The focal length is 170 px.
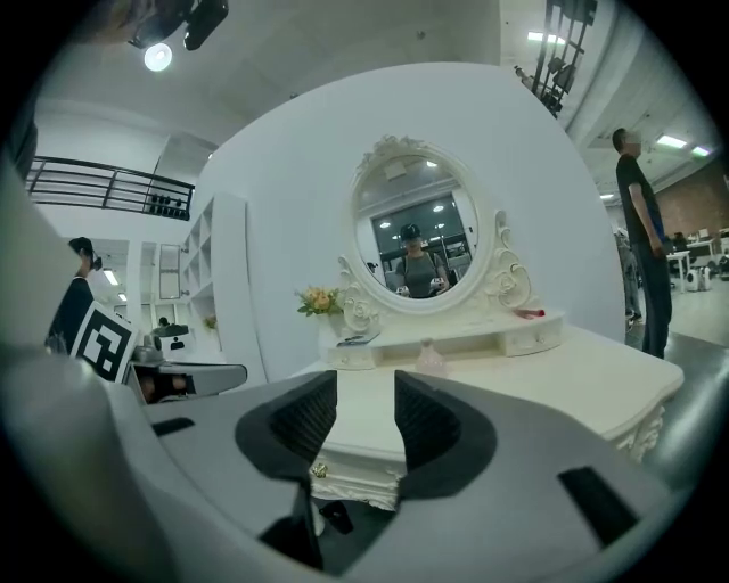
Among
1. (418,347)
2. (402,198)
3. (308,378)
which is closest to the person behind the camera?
(308,378)

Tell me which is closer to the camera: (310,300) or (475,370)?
(475,370)

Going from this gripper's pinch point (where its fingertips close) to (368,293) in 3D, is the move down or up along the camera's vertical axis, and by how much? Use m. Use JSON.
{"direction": "up", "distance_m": 0.040}

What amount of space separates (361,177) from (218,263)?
3.132 ft

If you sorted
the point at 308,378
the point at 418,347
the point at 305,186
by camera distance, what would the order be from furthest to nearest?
the point at 305,186, the point at 418,347, the point at 308,378

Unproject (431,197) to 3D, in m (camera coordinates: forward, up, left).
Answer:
(0.555, 0.332, -0.239)

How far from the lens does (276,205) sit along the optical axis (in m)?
0.890

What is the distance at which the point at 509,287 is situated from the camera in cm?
42.3

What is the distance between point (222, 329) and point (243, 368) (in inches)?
37.04

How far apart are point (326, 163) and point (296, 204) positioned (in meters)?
0.257

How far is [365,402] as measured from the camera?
13.71 inches

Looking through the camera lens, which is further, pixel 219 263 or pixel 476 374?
pixel 219 263

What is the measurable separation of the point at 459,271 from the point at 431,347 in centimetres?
29.3

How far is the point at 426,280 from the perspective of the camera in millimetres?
571

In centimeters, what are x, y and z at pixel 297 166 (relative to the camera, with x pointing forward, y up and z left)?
(81.1, 69.2, 37.7)

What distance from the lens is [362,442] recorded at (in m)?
0.230

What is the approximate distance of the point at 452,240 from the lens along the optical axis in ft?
1.754

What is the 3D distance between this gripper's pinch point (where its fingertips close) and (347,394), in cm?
35.8

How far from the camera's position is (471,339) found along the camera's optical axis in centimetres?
46.2

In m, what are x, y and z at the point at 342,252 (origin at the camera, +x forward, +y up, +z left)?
(0.692, 0.154, 0.093)

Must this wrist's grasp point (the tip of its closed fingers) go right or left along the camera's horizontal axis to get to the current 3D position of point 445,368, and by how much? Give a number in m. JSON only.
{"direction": "right", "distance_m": 0.197}

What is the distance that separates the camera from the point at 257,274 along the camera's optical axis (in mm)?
980

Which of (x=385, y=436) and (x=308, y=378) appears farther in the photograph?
(x=385, y=436)

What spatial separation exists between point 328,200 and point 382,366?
71.0 cm

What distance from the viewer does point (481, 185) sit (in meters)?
0.448

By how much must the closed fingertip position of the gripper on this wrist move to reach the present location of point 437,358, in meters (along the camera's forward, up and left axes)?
(0.260, -0.106, -0.176)

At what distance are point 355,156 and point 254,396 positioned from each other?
86.8cm
